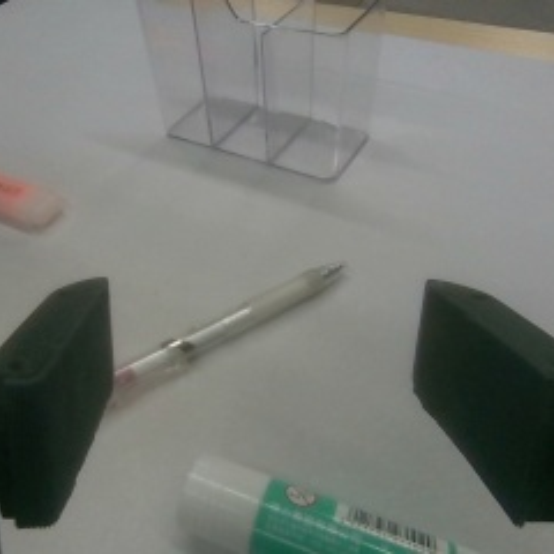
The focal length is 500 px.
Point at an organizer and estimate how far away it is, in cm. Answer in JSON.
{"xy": [264, 63], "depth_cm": 26.3}
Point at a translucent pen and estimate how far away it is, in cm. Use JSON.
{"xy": [141, 372], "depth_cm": 21.9}
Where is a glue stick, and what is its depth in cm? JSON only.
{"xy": [248, 513], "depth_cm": 15.3}
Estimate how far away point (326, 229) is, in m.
0.269
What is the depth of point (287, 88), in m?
0.266
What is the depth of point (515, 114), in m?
0.323
